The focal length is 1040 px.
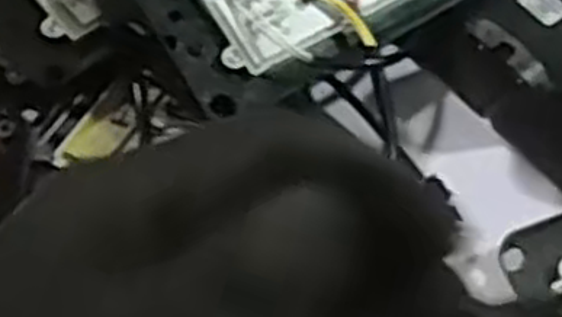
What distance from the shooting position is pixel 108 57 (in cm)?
44.8

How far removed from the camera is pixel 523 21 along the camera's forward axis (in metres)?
0.463

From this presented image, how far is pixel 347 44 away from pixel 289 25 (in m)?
0.026

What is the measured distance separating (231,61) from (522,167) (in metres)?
0.132

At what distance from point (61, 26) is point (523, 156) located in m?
0.206

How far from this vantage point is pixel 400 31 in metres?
0.453

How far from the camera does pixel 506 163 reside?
0.443 metres

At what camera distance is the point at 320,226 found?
0.194 m

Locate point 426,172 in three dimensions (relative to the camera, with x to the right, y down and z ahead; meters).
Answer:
(0.062, 0.006, 0.440)

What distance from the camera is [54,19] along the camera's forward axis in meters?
0.450

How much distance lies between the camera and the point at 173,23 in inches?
16.94

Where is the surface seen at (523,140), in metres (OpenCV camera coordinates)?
(0.105, -0.008, 0.446)

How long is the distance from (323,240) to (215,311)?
0.077 ft

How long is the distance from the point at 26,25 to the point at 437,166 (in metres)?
0.187

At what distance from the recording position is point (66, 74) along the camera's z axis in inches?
17.59

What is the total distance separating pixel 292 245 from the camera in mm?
193

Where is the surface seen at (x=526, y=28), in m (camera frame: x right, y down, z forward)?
(0.111, -0.058, 0.461)
